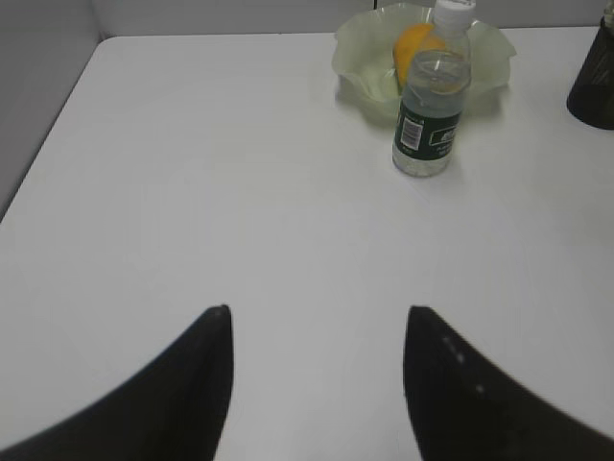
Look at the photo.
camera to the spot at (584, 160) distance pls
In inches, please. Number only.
19.6
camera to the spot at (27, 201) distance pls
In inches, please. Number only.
18.5
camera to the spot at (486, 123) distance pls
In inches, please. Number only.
21.4
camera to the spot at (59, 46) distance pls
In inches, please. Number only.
22.2
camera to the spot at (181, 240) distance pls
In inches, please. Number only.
17.1
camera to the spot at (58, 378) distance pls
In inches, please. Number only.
13.7
